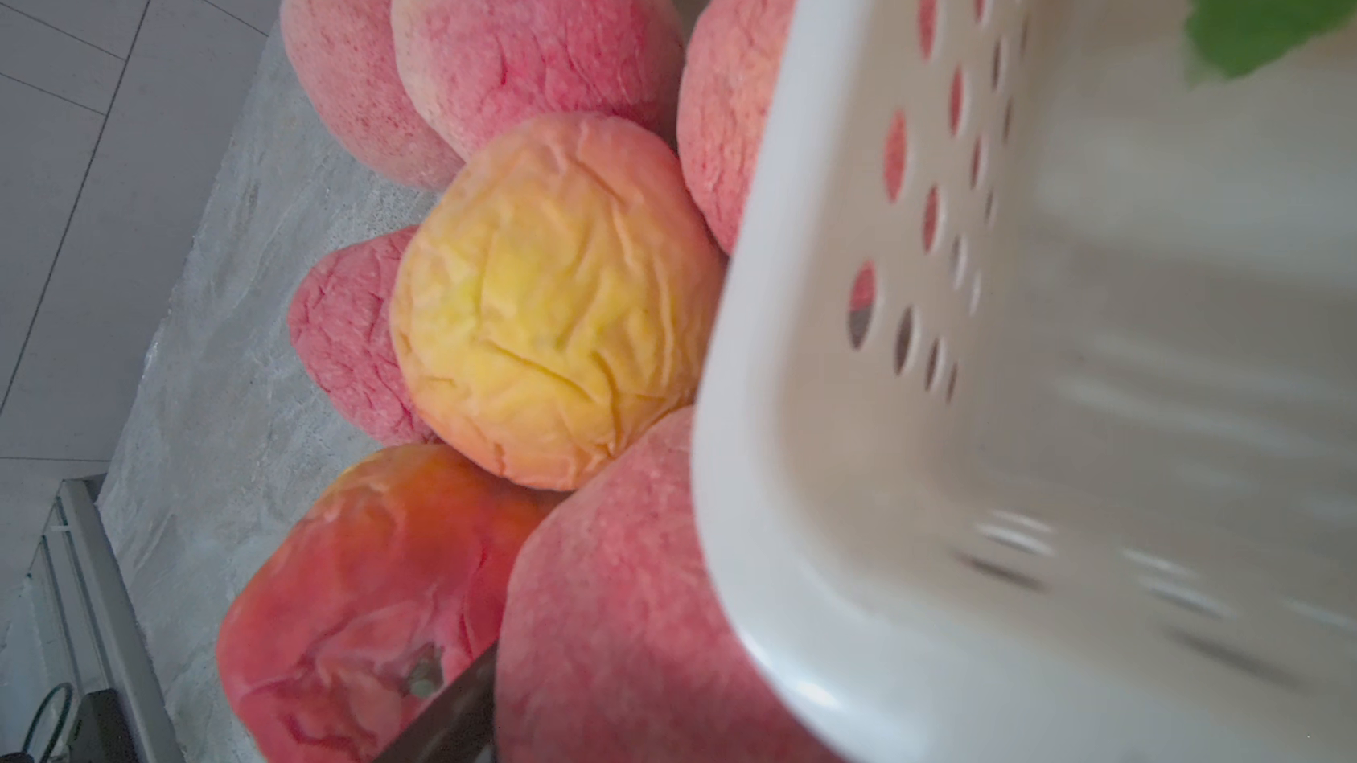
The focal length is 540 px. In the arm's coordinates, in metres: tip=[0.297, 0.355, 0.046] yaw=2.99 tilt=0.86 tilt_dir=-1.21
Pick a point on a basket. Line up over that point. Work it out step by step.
Basket: at (1123, 506)
Where the gripper would land: (817, 625)
Gap right in the picture ≈ 0.060 m
Gap up in the picture ≈ 0.024 m
Picture right, in the arm's axes = (cos(yaw), sin(yaw)) = (cos(2.99), sin(2.99)) = (-0.989, 0.151)
Picture up, in the arm's axes = (-sin(yaw), cos(yaw)) = (-0.151, -0.989)
Move = gap right · picture right + gap up · picture up = 0.060 · (-0.989, 0.151) + 0.024 · (-0.151, -0.989) = (-0.063, -0.015) m
Target = tip + move = (0.297, 0.355) + (-0.063, -0.015) = (0.234, 0.340) m
Distance to move = √((-0.063)² + (-0.015)²) = 0.065 m
Lined up already (within 0.02 m)? 0.065 ≥ 0.02, so no
